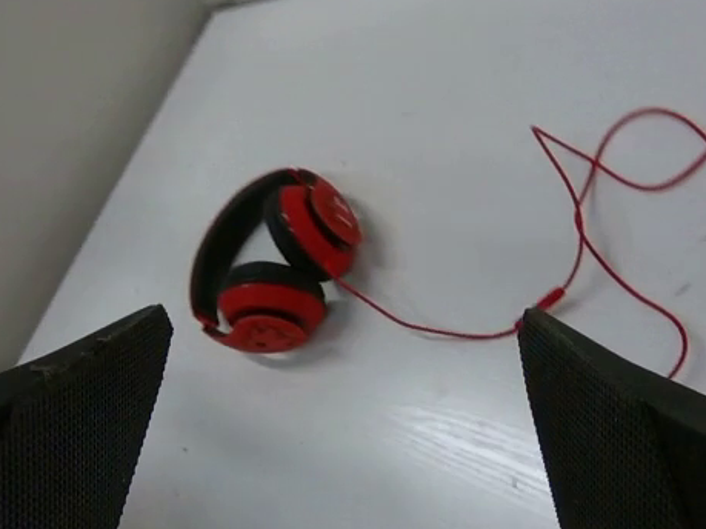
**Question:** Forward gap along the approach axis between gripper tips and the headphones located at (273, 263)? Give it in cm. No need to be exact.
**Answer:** I'd say 21 centimeters.

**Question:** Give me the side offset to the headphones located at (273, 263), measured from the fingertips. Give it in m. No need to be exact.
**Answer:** From here, 0.07 meters to the left.

